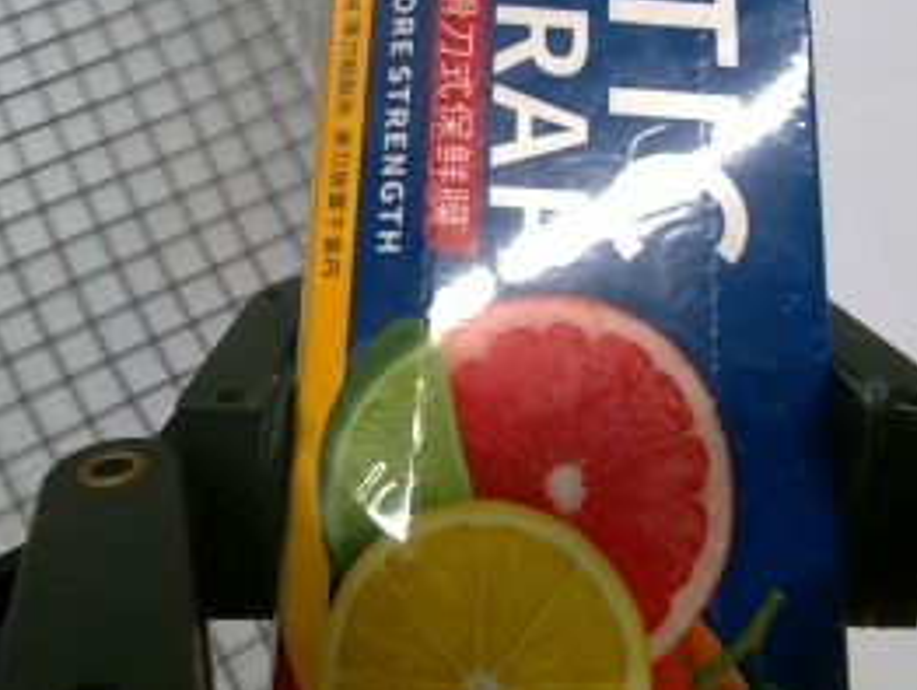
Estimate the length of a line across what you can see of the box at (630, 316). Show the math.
Actual size ≈ 5.4 cm
Opposite edges: (306, 316), (824, 316)
Size in pixels = 824 - 306 = 518 px
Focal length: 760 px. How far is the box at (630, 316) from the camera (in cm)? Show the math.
Depth = focal length * actual size / size in pixels = 760 * 5.4 / 518 = 7.9 cm
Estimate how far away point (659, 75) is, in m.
0.08
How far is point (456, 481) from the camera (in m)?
0.07
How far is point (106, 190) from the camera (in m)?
0.24
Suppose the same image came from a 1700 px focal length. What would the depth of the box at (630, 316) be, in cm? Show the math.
Depth = focal length * actual size / size in pixels = 1700 * 5.4 / 518 = 17.7 cm
